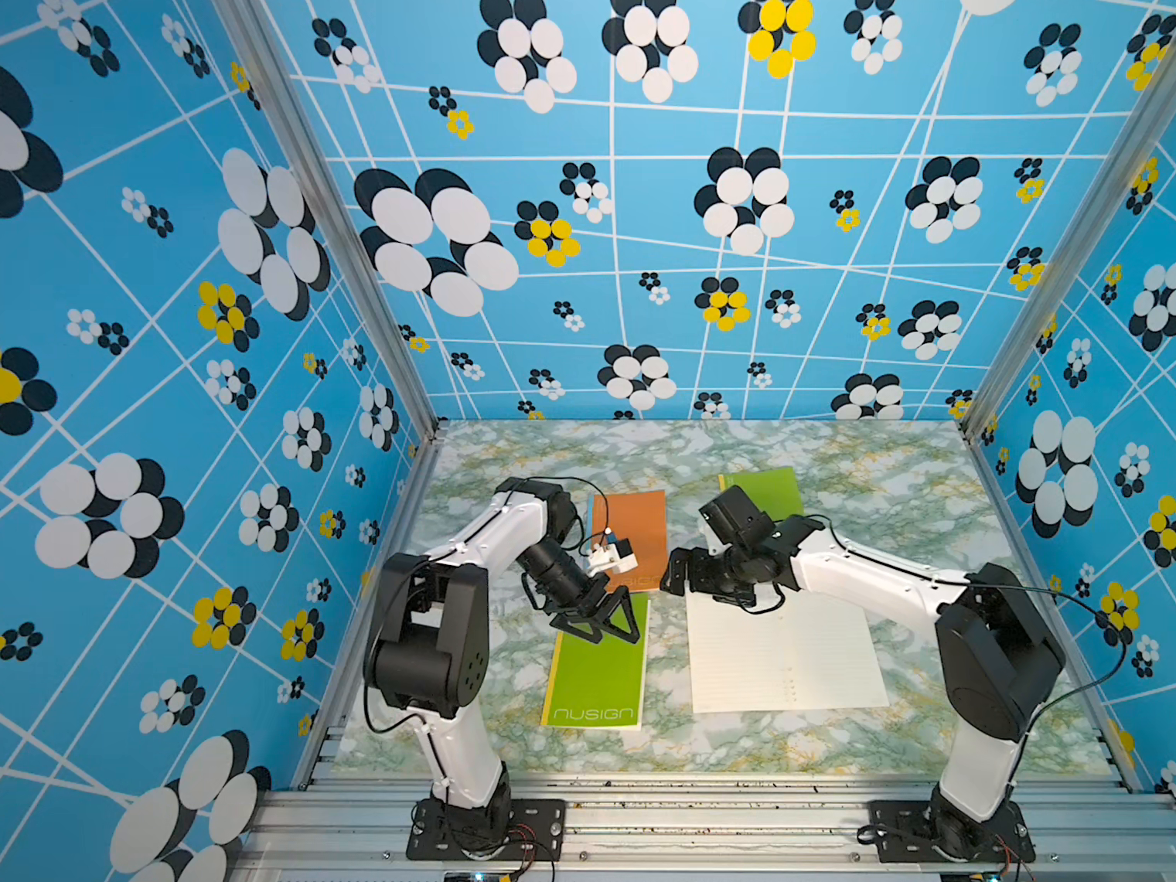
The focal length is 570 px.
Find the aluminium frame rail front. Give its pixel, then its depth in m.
(412, 847), 0.740 m
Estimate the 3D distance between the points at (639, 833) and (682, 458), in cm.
66.3
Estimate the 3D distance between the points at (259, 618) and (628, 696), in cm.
51.8
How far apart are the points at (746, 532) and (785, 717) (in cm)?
32.9
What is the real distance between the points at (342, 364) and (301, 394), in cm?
12.1
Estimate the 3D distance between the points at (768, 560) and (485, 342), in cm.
72.6
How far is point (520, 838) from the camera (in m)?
0.741
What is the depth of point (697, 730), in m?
0.837
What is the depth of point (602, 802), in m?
0.788
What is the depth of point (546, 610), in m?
0.799
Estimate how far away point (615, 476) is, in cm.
114.4
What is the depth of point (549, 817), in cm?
75.9
